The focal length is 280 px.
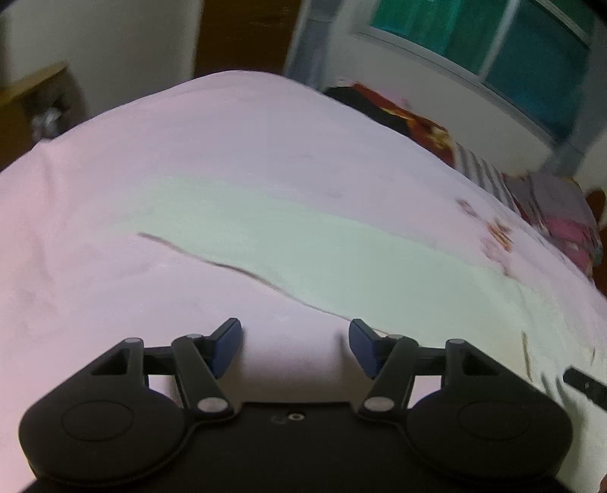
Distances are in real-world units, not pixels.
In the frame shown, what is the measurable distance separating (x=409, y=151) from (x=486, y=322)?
11.84 inches

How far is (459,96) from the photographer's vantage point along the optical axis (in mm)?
1362

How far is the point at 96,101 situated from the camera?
1370mm

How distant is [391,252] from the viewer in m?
0.258

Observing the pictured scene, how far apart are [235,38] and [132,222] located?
2.094 metres

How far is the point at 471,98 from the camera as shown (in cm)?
133.1

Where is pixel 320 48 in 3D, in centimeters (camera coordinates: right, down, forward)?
(14.7, -128.6, 140.0)

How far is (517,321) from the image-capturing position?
9.72 inches

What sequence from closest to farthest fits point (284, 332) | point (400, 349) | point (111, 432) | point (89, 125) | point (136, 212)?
point (111, 432) < point (400, 349) < point (284, 332) < point (136, 212) < point (89, 125)

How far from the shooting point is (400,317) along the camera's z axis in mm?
214

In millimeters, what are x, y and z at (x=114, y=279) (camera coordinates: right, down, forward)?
(-127, 16, 166)

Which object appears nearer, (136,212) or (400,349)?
(400,349)

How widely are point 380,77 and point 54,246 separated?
6.219 feet

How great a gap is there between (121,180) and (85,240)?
7.1 centimetres

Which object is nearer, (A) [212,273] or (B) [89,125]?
(A) [212,273]

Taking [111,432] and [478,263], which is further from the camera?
[478,263]

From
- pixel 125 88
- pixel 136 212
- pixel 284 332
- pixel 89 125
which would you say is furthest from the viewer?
pixel 125 88

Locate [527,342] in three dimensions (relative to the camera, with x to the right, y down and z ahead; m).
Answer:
(0.265, 0.099, 0.231)

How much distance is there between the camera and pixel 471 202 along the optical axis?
0.376 m

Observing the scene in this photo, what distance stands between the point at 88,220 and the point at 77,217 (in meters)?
0.013

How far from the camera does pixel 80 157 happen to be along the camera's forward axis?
22.0 cm

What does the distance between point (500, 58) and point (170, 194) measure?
2028 millimetres

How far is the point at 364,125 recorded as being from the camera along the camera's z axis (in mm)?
430
